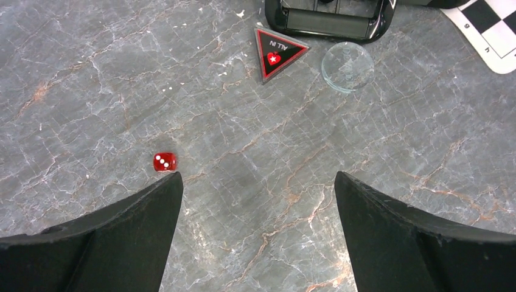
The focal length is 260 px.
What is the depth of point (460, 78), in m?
0.30
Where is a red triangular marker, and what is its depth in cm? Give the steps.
Position in the image: (280, 48)
Opposite edges: (259, 55), (309, 48)
Span in pixels = √((309 - 259)² + (55 - 48)²) = 50 px
Actual span ≈ 5.7 cm
Depth = focal length × actual span / span in pixels = 260 × 5.7 / 50 = 29.6 cm
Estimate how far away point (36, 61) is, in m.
0.28
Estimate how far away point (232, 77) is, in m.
0.29
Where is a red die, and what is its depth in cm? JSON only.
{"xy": [165, 164], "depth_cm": 25.0}
